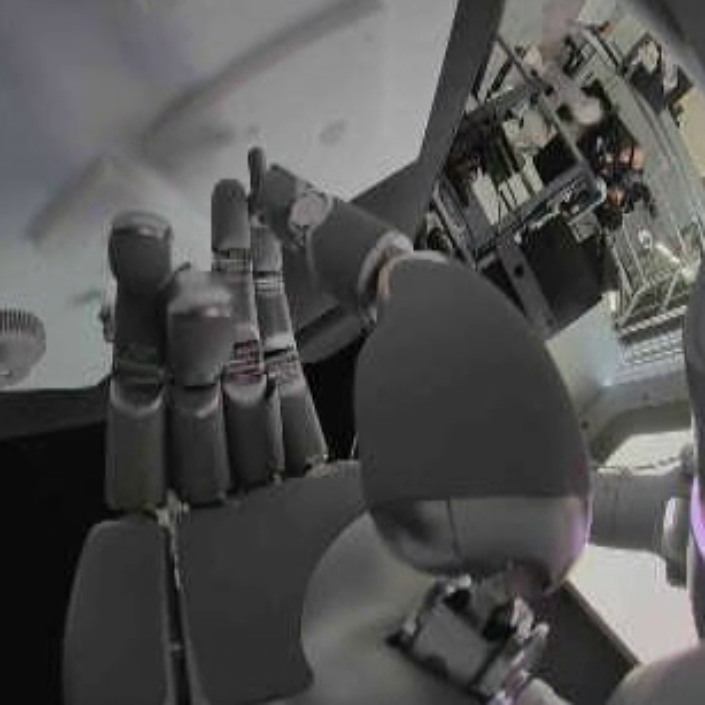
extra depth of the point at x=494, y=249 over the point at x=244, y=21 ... 39.8 in
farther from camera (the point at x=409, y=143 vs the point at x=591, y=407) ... the point at x=591, y=407
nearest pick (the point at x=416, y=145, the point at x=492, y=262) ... the point at x=416, y=145
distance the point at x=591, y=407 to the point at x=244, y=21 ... 158.9 in
